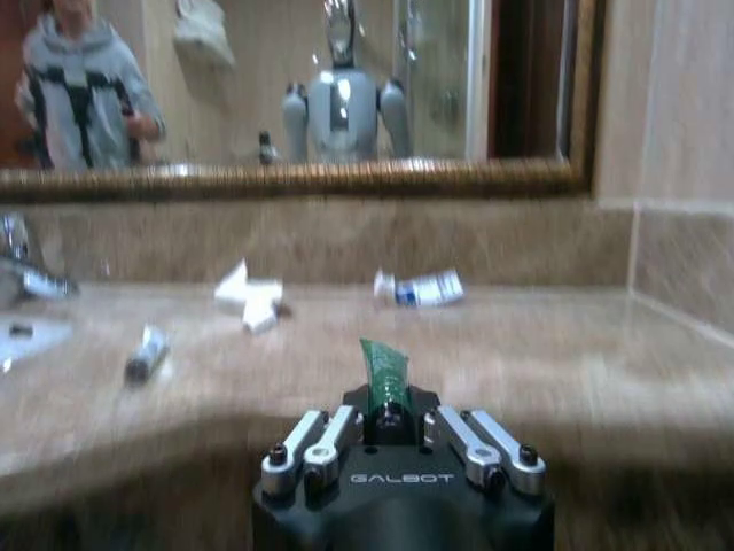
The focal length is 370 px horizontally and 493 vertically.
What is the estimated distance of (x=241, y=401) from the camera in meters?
0.389

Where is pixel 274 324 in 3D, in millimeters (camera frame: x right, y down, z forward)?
(-143, 45, 560)

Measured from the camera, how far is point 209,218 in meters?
0.736

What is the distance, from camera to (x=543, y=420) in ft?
1.181

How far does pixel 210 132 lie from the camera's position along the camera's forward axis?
2.244 metres

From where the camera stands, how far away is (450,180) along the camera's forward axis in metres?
0.665

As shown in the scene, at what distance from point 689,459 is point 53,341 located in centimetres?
77.5

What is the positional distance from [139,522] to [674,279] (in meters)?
0.723

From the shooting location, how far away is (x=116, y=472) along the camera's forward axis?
0.352 metres

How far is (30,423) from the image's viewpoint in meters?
0.345

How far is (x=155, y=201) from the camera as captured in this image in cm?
75.5

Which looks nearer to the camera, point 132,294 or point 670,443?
point 670,443

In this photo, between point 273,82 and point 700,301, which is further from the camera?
point 273,82

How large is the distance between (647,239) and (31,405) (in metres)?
0.833

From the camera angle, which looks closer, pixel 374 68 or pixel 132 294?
pixel 132 294

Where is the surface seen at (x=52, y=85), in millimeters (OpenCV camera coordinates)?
(-1212, -567, 1413)

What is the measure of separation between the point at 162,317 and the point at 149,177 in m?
0.250

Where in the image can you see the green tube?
(383,369)
